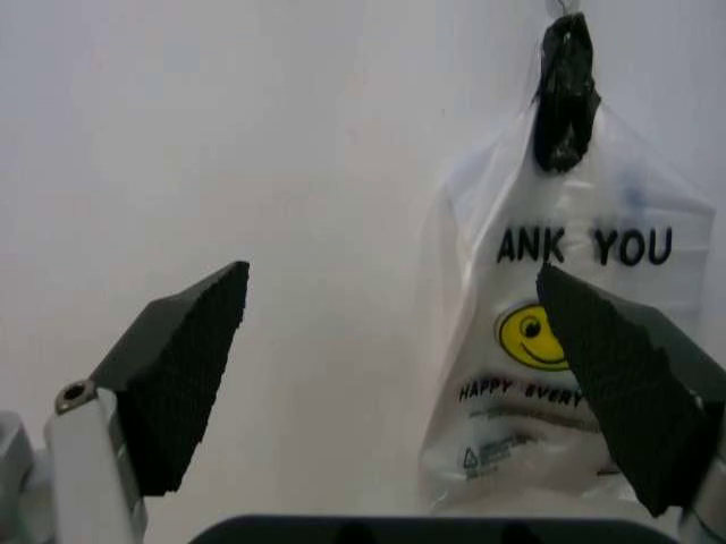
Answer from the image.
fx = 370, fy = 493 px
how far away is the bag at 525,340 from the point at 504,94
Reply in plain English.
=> ~8.4 inches
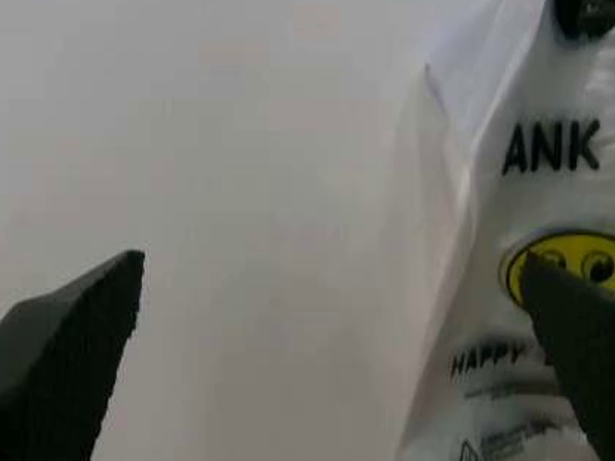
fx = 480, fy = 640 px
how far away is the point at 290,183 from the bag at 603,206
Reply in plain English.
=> ~10.0 inches
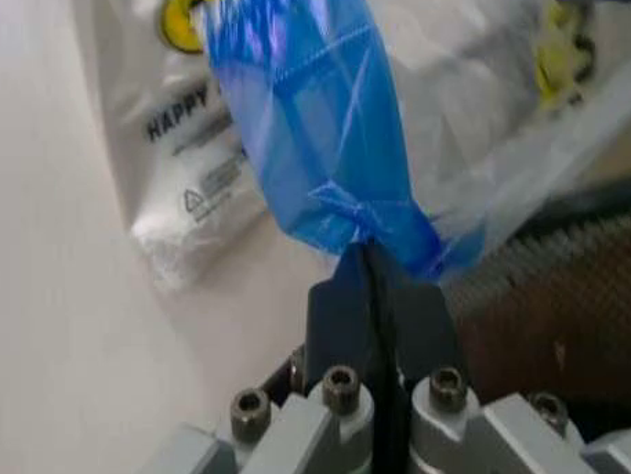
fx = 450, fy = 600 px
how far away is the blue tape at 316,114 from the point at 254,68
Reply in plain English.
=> ~1.0 inches
